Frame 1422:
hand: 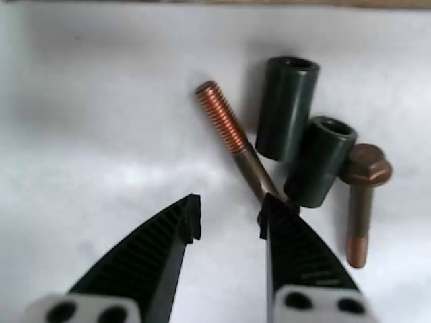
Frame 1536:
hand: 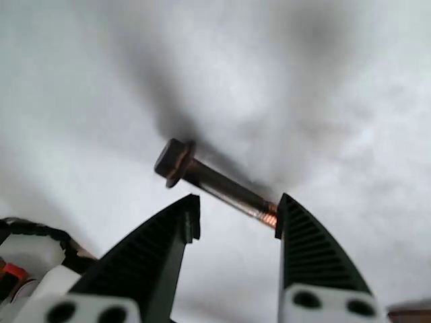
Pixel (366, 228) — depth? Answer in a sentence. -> From where the picture was taken, pixel (366, 228) is about 13.2 cm away.
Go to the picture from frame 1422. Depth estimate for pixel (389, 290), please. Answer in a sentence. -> The depth of pixel (389, 290) is 18.1 cm.
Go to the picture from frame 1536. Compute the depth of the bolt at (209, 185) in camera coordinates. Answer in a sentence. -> Seen from the camera, the bolt at (209, 185) lies at a depth of 12.7 cm.
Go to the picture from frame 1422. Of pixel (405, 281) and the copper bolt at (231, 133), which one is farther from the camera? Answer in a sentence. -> Of the copper bolt at (231, 133) and pixel (405, 281), the one sitting further away is pixel (405, 281).
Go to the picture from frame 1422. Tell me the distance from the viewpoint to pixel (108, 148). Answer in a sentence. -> Judging by eye, pixel (108, 148) is 13.3 cm from the camera.
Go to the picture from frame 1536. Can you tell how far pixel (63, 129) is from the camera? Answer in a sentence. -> Pixel (63, 129) lies at roughly 14.7 cm from the camera.
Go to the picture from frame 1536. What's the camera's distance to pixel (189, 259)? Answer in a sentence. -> Looking through the camera, pixel (189, 259) is about 19.5 cm away.
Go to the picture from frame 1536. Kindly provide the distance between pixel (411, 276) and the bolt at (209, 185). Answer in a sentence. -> Measured point to point, pixel (411, 276) and the bolt at (209, 185) are 10.8 cm apart.
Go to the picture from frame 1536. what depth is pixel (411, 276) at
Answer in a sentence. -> Pixel (411, 276) appears at a camera distance of 14.5 cm.
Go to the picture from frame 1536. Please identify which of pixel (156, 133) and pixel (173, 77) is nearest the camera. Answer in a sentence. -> Between pixel (156, 133) and pixel (173, 77), the one more in the foreground is pixel (173, 77).
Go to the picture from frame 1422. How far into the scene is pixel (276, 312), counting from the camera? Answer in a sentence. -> Pixel (276, 312) has a depth from the camera of 7.2 cm.
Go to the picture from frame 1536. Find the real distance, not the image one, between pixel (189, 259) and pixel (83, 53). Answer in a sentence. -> distance from pixel (189, 259) to pixel (83, 53) is roughly 13.5 cm
